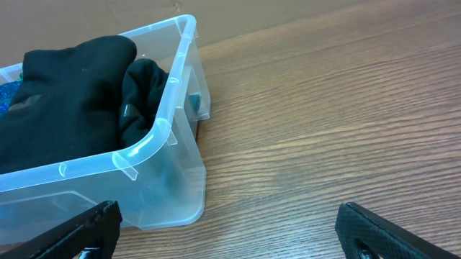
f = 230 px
Query: Is the black cloth seen at (60, 125) less than 100 mm from the gripper's fingertips? Answer in JSON.
Result: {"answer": false}
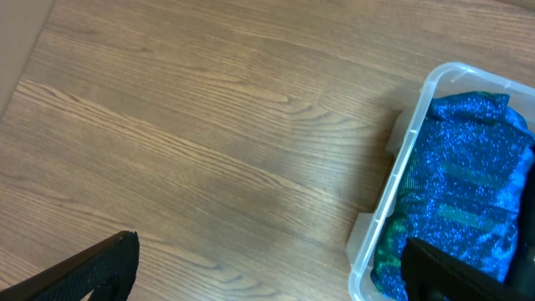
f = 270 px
Query: Is the sparkly blue cloth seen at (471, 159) less than 500 mm from the gripper's fingertips? Answer in JSON.
Result: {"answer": true}
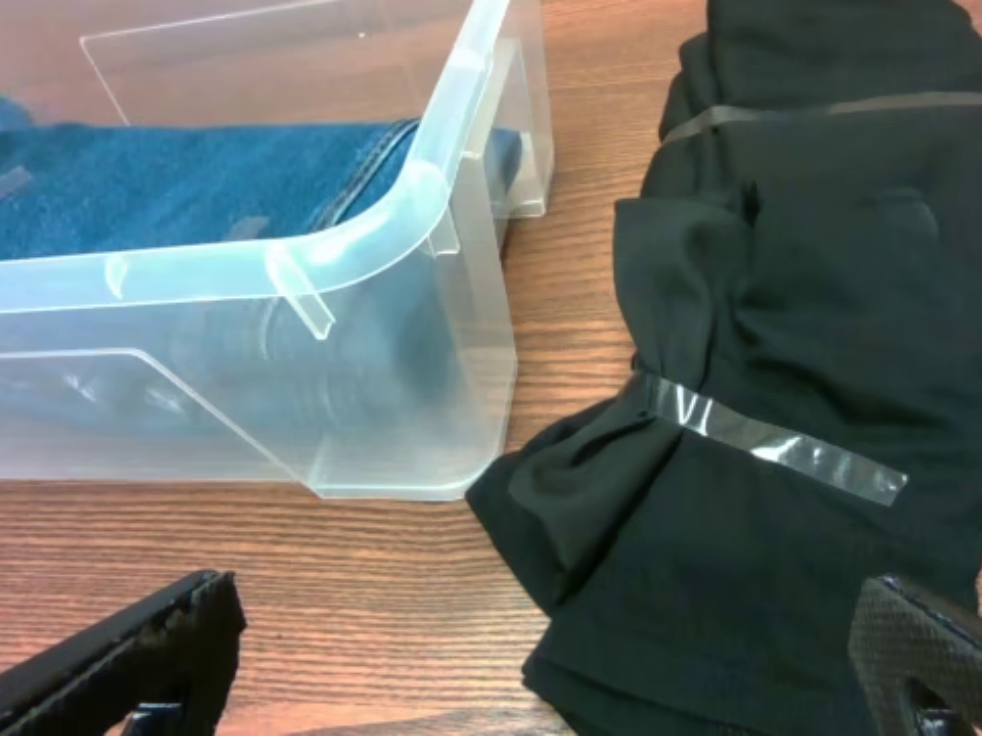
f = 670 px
Query: Is the black cloth seen at (841, 256) less than 130 mm from the gripper's fingertips? Answer in JSON.
Result: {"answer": false}
